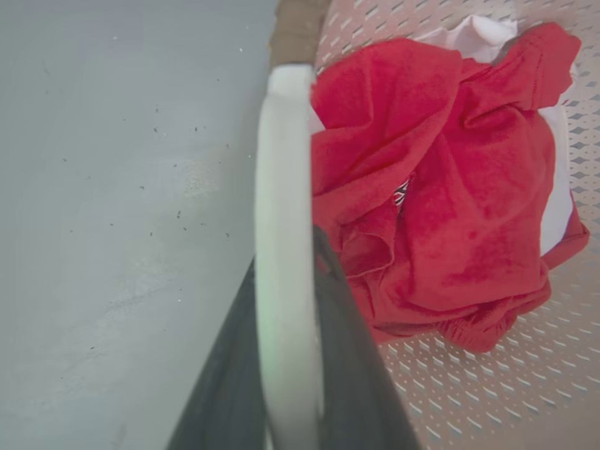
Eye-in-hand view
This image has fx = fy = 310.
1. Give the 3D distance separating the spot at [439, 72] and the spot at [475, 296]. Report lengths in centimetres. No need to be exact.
14 centimetres or so.
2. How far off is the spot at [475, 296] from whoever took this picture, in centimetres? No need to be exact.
I'd estimate 20 centimetres.
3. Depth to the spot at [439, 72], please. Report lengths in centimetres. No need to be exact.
Roughly 18 centimetres.
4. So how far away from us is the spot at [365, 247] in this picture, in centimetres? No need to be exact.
The camera is 19 centimetres from the spot at [365, 247].
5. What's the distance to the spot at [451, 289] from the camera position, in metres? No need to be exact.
0.19 metres or so.
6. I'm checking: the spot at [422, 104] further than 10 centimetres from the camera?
yes
